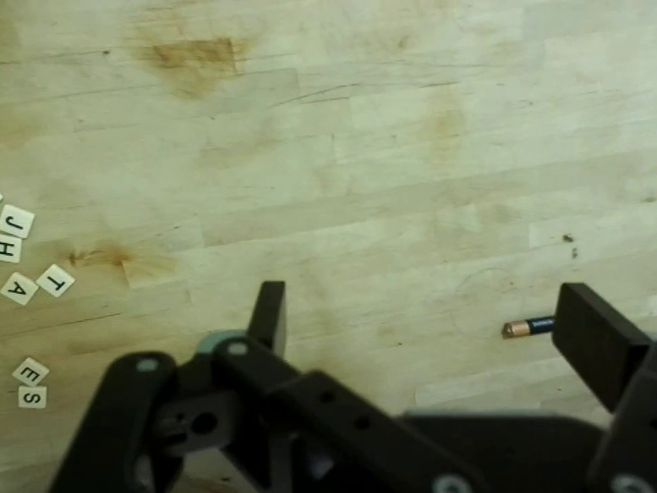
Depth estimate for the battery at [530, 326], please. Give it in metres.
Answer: 0.45 m
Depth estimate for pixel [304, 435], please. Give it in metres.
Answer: 0.09 m
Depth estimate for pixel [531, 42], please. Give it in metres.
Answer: 0.37 m
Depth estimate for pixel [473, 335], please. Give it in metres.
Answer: 0.45 m
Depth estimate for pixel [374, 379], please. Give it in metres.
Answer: 0.45 m
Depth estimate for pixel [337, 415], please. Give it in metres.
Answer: 0.09 m
